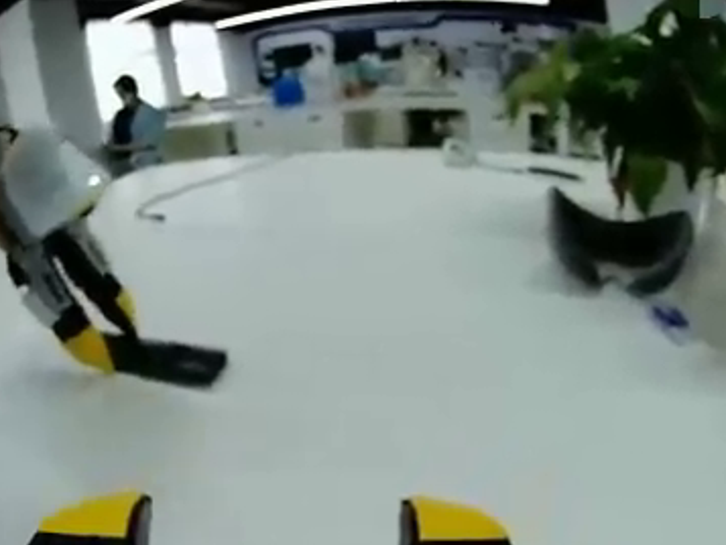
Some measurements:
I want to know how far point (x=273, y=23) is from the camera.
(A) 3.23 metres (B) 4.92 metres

B

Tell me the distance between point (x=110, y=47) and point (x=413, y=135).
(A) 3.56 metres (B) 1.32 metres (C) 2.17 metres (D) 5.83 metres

A

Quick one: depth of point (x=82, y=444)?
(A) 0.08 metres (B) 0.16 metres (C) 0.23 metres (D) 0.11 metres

C

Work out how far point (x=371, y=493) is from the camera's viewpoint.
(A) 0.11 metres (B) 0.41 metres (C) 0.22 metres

C

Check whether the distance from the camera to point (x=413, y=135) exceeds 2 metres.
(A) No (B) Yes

B

